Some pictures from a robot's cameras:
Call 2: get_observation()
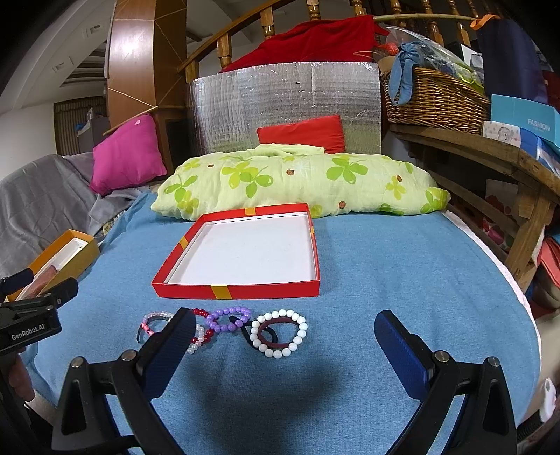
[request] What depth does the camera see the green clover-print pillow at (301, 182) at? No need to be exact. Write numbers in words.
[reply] Nineteen inches
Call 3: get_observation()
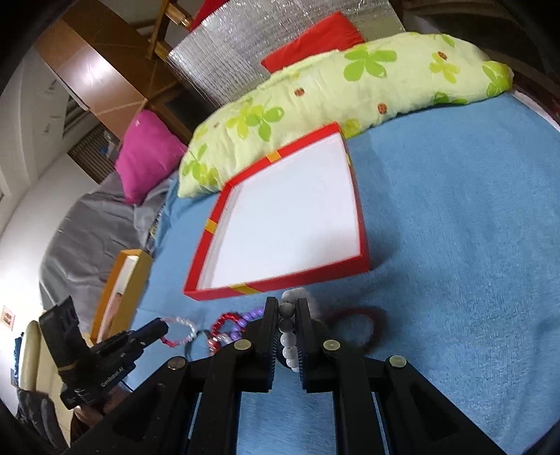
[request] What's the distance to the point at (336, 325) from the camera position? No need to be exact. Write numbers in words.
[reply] Seven inches
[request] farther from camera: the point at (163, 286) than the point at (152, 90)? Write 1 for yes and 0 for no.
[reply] 0
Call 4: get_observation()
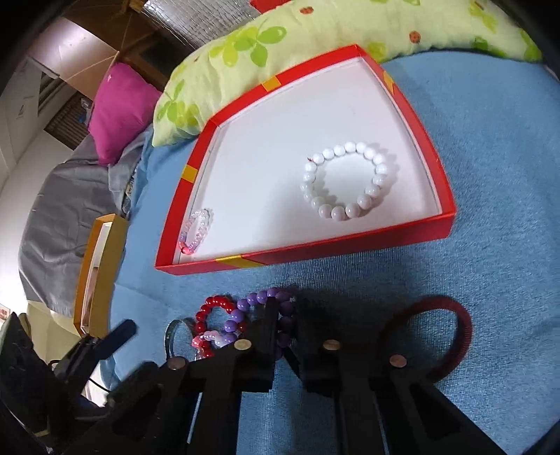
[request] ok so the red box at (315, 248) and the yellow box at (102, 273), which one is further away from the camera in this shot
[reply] The yellow box
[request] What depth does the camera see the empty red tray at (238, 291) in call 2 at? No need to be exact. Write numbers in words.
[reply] Twelve inches
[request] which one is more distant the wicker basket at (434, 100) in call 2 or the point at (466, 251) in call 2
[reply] The wicker basket at (434, 100) in call 2
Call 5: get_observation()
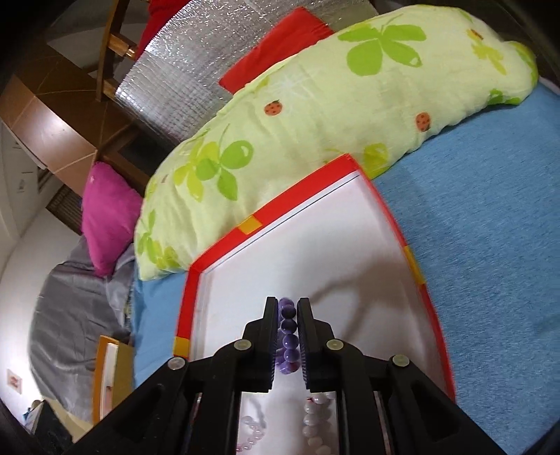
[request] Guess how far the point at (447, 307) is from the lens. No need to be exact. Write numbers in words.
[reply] Four inches
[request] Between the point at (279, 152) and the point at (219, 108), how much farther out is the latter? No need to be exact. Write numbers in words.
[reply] Twenty inches
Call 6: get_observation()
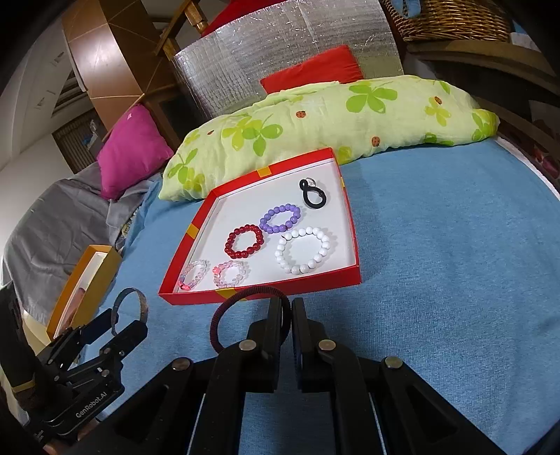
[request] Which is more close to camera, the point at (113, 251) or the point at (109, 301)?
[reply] The point at (109, 301)
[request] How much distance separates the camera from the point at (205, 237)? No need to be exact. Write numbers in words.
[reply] Fourteen inches
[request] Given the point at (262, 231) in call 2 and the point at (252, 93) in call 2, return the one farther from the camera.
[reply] The point at (252, 93) in call 2
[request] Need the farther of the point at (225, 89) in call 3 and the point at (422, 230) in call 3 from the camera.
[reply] The point at (225, 89) in call 3
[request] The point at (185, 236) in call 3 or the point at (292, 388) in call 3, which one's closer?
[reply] The point at (292, 388) in call 3
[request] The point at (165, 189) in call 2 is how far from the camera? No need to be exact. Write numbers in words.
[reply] Twenty-two inches
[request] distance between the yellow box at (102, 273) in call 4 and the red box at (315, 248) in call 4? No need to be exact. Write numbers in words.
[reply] Twenty-two inches
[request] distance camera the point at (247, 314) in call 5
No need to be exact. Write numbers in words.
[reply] Eight inches
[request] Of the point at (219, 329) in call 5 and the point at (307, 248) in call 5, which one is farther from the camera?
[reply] The point at (219, 329) in call 5
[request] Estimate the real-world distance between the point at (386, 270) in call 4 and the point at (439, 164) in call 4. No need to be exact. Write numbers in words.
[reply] Three inches
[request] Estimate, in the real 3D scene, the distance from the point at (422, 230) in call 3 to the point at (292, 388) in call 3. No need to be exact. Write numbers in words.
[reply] Seven inches
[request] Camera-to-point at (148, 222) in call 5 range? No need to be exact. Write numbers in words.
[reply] Thirteen inches
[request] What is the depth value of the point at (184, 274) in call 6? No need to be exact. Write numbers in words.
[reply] Twelve inches
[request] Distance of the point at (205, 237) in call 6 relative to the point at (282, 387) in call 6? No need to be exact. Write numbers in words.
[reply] Eleven inches
